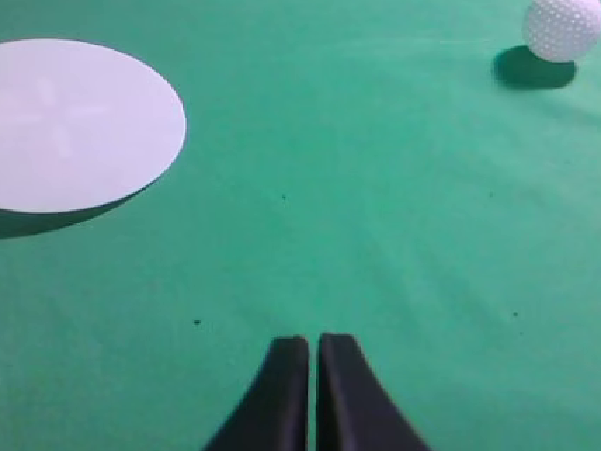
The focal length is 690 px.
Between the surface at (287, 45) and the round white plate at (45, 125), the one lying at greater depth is the surface at (287, 45).
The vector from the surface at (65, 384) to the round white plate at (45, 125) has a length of 13.1 cm.
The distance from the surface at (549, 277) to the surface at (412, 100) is 12.0 cm.
